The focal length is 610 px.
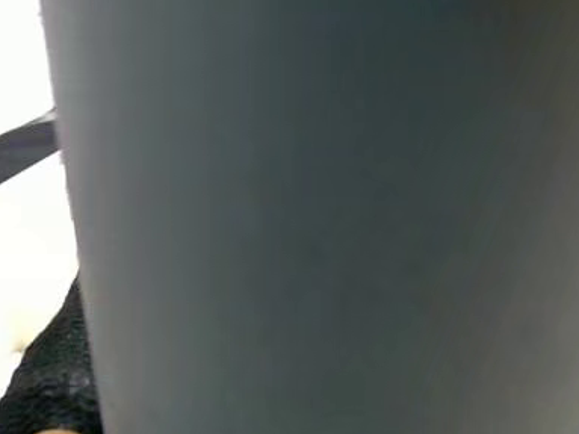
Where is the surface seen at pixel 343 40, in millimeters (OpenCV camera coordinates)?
(4, -12, 40)

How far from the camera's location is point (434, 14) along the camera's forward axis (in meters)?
0.04

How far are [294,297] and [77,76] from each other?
0.084 ft

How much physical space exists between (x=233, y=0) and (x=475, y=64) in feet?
0.06

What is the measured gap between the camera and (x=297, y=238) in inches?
1.85

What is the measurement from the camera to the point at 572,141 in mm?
45

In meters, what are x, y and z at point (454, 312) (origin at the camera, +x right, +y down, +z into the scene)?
(0.013, 0.007, 0.050)

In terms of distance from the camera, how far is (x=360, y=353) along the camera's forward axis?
0.05 metres

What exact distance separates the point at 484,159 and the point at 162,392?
0.117 ft

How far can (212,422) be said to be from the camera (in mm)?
57

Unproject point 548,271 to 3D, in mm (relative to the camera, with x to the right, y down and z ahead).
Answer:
(20, 4, 50)

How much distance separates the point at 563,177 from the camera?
0.152 ft

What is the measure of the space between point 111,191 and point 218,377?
0.74 inches

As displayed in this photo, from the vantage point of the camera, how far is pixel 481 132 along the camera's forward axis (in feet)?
0.14

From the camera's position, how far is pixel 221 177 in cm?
4.6

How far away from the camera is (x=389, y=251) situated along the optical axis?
47 millimetres
